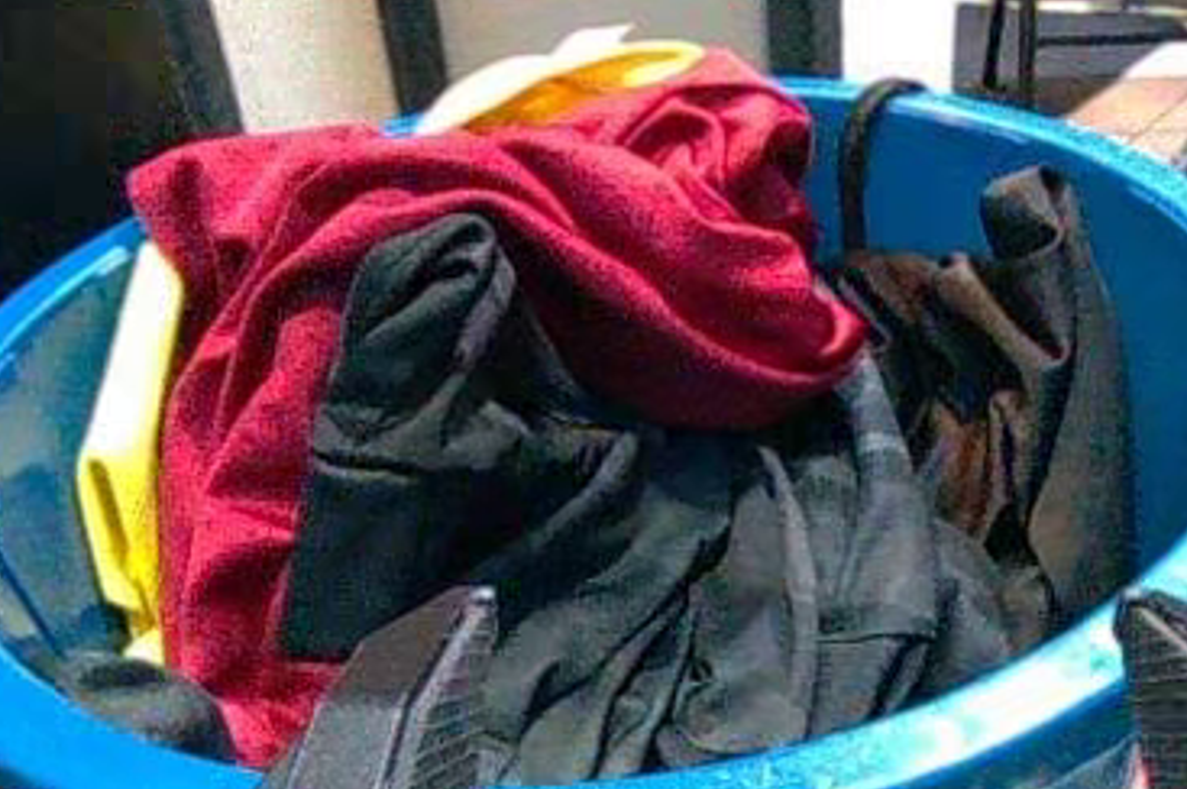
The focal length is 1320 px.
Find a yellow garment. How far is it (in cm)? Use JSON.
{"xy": [118, 451], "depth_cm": 32.5}
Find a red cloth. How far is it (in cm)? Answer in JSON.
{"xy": [651, 218], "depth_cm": 31.8}
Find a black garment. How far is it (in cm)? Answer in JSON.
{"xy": [716, 596], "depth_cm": 35.3}
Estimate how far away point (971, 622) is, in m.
0.326
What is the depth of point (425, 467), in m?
0.284
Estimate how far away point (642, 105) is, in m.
0.348
